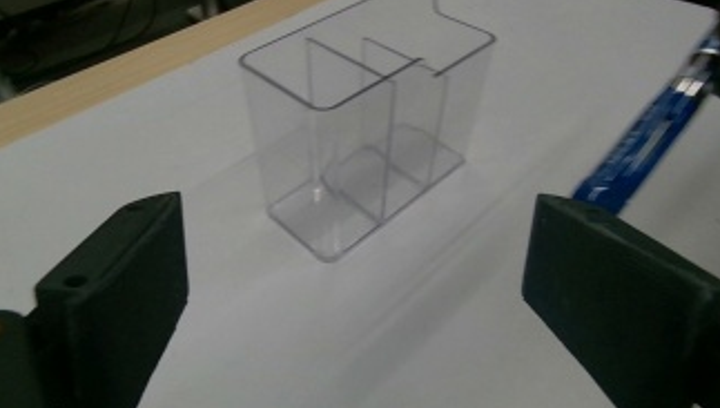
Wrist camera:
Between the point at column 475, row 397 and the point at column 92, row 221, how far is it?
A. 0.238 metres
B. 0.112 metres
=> A. 0.238 metres
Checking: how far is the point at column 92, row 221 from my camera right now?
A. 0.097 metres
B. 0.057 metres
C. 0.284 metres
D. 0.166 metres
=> C. 0.284 metres
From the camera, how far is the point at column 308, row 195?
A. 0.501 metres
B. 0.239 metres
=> B. 0.239 metres
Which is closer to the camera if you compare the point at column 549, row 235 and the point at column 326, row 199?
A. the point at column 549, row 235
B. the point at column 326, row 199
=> A. the point at column 549, row 235
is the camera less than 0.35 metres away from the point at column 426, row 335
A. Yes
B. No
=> A. Yes
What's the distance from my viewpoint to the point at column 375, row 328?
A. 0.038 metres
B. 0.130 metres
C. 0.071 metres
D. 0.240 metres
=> D. 0.240 metres
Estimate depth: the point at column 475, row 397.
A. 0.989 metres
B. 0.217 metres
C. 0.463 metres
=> B. 0.217 metres
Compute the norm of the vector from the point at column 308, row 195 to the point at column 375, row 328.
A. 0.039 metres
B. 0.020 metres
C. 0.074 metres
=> C. 0.074 metres
